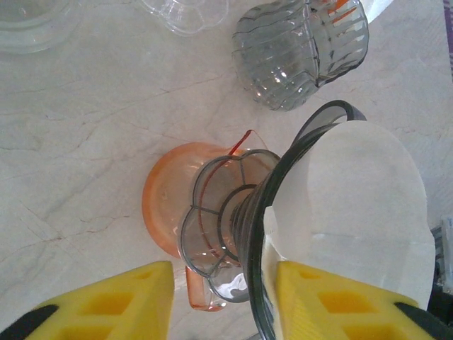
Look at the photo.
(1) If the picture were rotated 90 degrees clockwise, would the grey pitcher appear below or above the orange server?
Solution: below
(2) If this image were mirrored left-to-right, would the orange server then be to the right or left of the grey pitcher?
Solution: right
